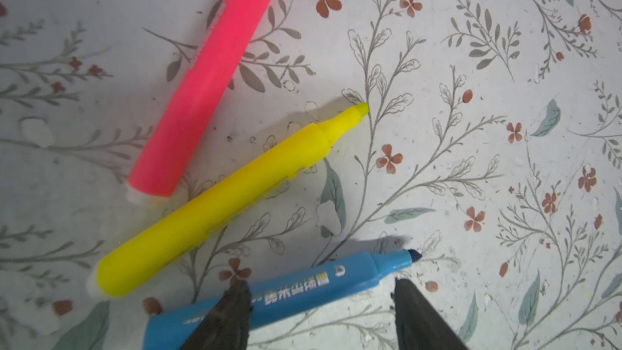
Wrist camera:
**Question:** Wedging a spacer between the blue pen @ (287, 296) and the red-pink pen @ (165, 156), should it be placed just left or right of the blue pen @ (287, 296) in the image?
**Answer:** left

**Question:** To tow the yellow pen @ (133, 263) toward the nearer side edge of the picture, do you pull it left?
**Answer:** yes

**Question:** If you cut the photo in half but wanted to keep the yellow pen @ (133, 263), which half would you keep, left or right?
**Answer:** left

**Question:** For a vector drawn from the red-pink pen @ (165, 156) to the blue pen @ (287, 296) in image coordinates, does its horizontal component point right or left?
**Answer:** right

